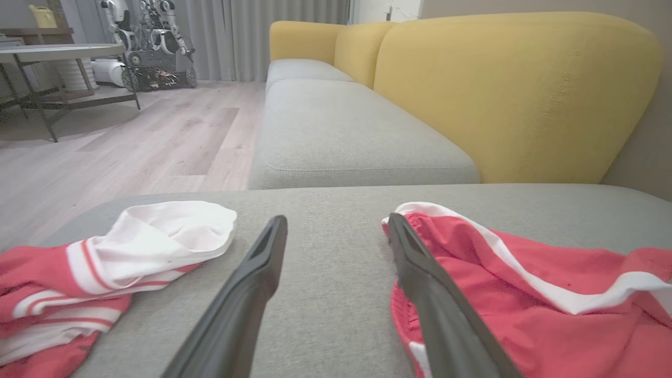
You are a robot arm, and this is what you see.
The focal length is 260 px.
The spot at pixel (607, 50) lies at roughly 460 mm from the camera.
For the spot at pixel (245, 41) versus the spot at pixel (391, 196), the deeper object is the spot at pixel (245, 41).
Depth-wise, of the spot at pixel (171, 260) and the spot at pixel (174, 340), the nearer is the spot at pixel (174, 340).
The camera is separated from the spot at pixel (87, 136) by 1452 mm.
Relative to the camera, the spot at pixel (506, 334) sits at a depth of 162 mm.
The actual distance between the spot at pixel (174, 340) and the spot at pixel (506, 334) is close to 234 mm.
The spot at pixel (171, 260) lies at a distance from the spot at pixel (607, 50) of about 788 mm.
